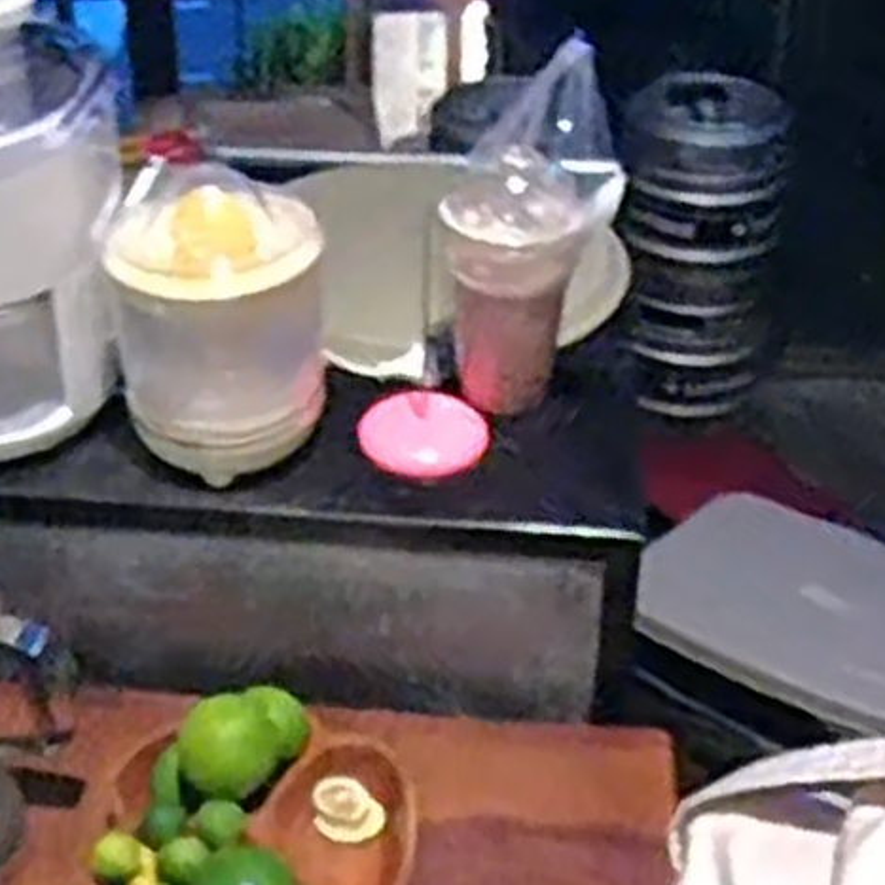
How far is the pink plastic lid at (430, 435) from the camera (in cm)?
96.8
